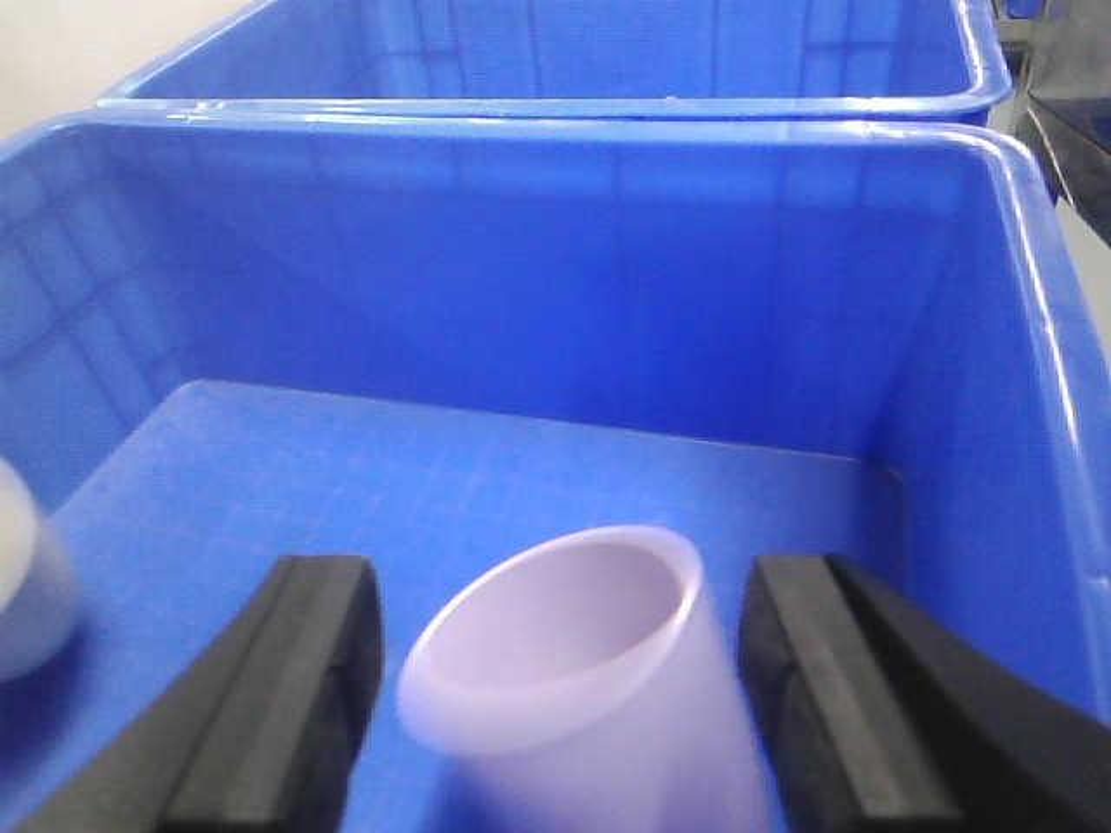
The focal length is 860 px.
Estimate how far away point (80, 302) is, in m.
0.418
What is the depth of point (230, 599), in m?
0.376
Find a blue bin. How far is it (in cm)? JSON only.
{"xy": [549, 59], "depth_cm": 65.6}
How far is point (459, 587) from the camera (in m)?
0.368
